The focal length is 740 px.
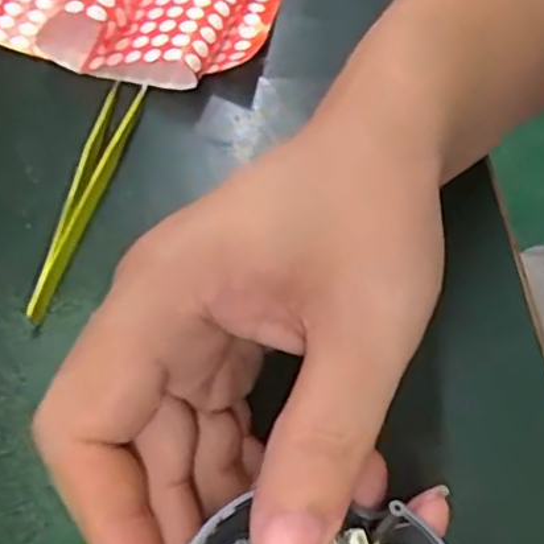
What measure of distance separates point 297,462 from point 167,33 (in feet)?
0.76

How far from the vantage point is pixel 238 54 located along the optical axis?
13.91 inches

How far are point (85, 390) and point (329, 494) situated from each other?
0.199 ft

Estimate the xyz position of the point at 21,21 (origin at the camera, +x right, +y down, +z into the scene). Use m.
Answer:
(-0.112, -0.113, 0.360)

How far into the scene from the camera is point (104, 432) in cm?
17.6

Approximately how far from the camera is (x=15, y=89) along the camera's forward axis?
34.7cm

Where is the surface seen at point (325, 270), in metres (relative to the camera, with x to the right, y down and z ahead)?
(0.014, 0.000, 0.182)

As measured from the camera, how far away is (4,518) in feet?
0.79

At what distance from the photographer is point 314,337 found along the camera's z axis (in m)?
0.18

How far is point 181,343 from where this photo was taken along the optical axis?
18.0 centimetres

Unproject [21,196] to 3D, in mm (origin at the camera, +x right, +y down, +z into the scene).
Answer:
(-97, -29, 309)

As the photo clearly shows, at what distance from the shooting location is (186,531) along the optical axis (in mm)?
192

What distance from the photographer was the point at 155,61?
1.088 feet

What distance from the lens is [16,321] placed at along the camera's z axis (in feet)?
0.93
